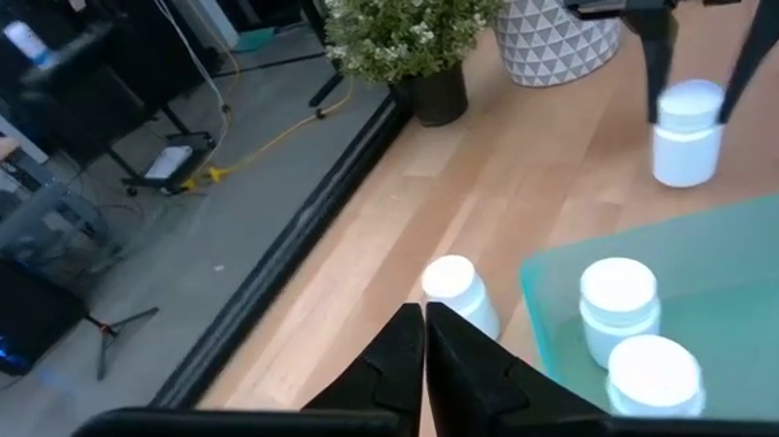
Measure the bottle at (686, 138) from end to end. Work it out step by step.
Actual span: about 7.5 cm
Edge pixels: (684, 186), (690, 81)
Apparent span = sqrt((690 - 684)^2 + (186 - 81)^2) = 105 px
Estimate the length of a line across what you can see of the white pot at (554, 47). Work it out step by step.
Actual span: about 12.7 cm
Edge pixels: (498, 43), (618, 43)
Apparent span = 618 - 498 = 120 px
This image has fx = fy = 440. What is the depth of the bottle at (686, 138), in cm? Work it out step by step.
Distance = focal length * actual span / apparent span = 440 * 7.5 / 105 = 31.4 cm
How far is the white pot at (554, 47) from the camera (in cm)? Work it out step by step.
Distance = focal length * actual span / apparent span = 440 * 12.7 / 120 = 46.6 cm
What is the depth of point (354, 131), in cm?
243.5
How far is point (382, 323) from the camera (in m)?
0.372
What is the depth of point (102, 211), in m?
3.205
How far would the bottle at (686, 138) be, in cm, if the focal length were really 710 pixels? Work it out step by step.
Distance = focal length * actual span / apparent span = 710 * 7.5 / 105 = 50.7 cm
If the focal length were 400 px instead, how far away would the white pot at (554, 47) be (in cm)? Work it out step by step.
Distance = focal length * actual span / apparent span = 400 * 12.7 / 120 = 42.3 cm
